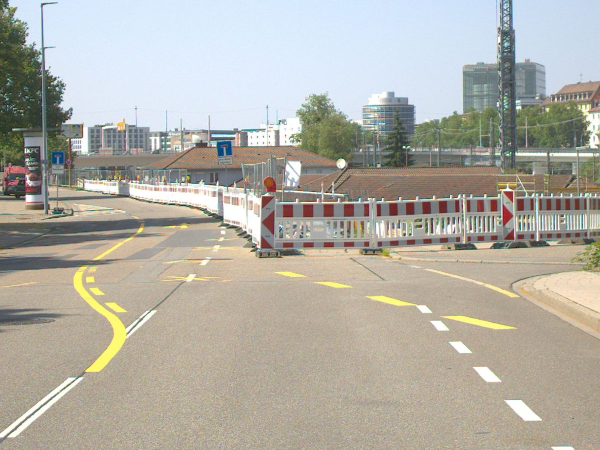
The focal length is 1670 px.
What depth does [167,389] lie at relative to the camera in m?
12.2

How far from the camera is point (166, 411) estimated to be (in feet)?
36.2

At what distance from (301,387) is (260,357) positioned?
2048 millimetres

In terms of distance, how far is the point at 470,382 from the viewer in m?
12.6

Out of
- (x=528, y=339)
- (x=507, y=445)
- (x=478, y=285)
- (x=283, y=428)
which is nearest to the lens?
(x=507, y=445)

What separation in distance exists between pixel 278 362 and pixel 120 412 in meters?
3.11

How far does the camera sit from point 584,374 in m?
13.1

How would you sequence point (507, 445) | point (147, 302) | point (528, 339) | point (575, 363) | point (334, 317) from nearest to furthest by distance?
point (507, 445) < point (575, 363) < point (528, 339) < point (334, 317) < point (147, 302)

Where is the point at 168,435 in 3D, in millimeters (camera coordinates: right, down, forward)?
(-789, 1250, 10017)

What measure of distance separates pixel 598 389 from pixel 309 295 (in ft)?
30.2

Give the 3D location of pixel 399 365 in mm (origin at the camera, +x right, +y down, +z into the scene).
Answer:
(813, 1146, 13678)

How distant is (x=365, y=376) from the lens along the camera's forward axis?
13048 mm

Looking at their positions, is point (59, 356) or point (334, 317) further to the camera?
point (334, 317)

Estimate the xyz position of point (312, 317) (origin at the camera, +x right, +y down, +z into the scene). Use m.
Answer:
(0.14, 1.00, 18.22)

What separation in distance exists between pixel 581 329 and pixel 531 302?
3.37m

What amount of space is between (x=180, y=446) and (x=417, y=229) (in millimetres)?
29509

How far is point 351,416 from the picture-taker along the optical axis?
35.8 feet

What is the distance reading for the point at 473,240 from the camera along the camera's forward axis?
33.9 metres

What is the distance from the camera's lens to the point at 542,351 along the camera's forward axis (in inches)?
580

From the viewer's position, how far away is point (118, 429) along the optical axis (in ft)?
34.2

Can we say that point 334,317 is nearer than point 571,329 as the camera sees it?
No

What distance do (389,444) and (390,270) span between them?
17225 millimetres
